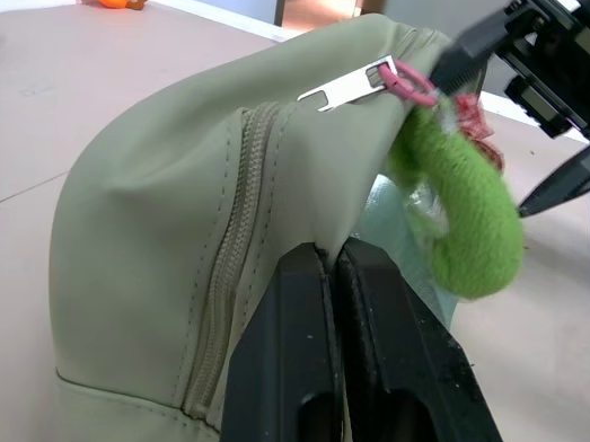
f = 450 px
Prompt: Who's farther from the camera here, the spot at x=520, y=96 or the spot at x=147, y=220?
Response: The spot at x=520, y=96.

Prompt: Is the spot at x=505, y=401 nearer the camera than the spot at x=191, y=100, or is it the reverse?
Response: The spot at x=191, y=100.

Prompt: Of the spot at x=574, y=77 and the spot at x=167, y=244, which has the smaller depth?
Response: The spot at x=167, y=244.

Prompt: What distance separates the spot at x=375, y=77 from the camera (cm)? Round it. Spell it out.
Response: Twelve centimetres.

